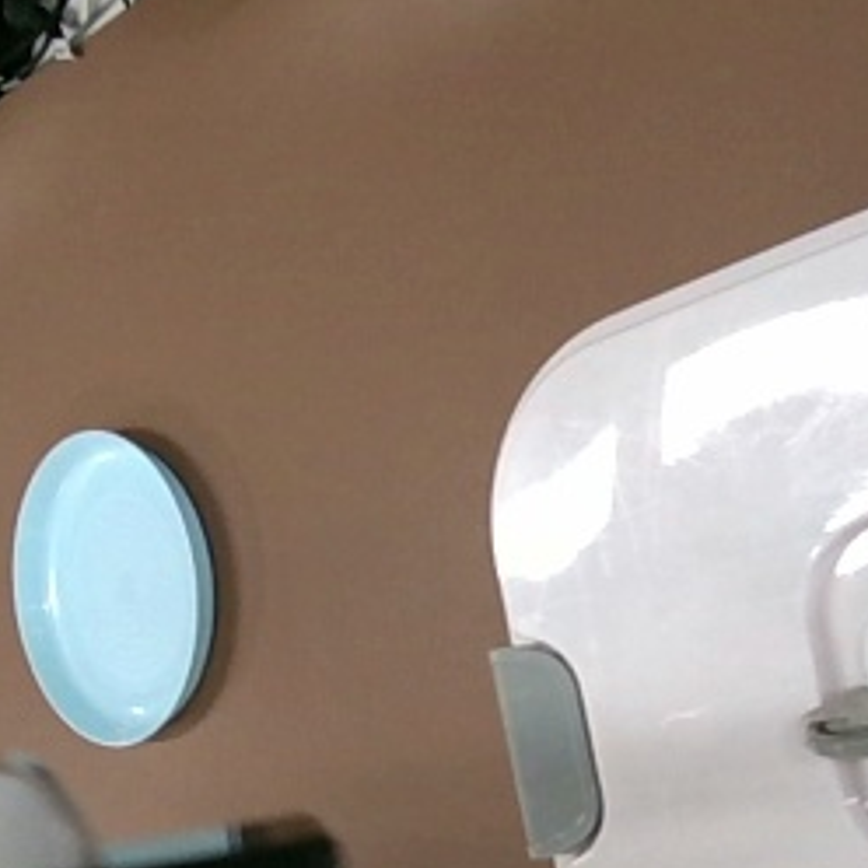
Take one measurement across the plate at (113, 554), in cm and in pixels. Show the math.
Actual span: about 18.3 cm
Opposite edges: (113, 435), (113, 743)
Span in pixels = 743 - 435 = 308 px
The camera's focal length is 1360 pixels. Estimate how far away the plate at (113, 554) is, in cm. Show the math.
Depth = focal length * actual span / span in pixels = 1360 * 18.3 / 308 = 80.8 cm
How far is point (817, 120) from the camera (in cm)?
50.2
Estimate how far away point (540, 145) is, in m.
0.585
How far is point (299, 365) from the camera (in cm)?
69.6
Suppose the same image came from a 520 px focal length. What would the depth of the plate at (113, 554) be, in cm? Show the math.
Depth = focal length * actual span / span in pixels = 520 * 18.3 / 308 = 30.9 cm
